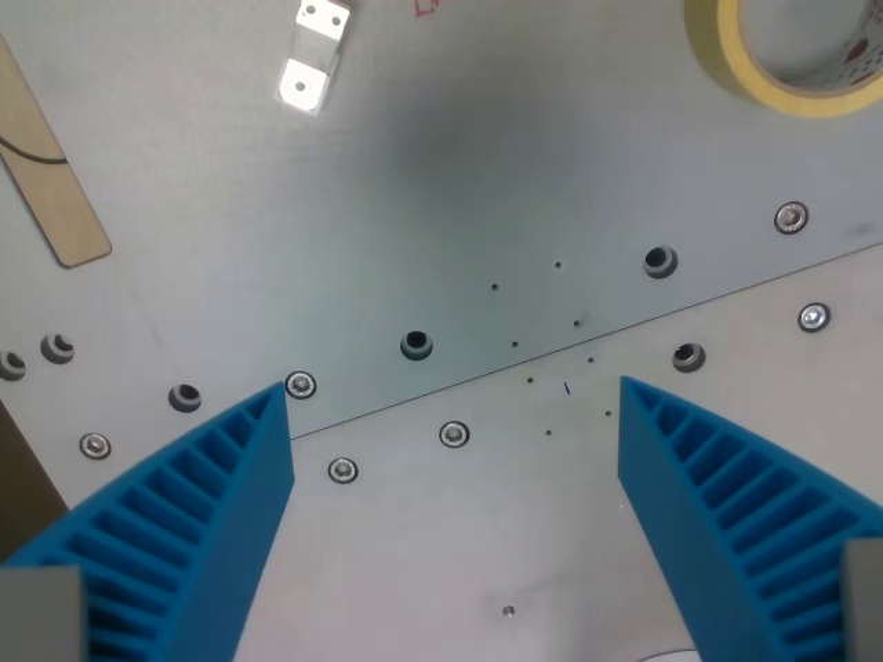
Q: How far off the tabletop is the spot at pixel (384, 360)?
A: Its height is 0.0 centimeters.
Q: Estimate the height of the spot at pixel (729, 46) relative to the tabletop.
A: It's 4.7 centimeters up.
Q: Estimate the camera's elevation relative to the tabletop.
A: The camera is at 43.0 centimeters.
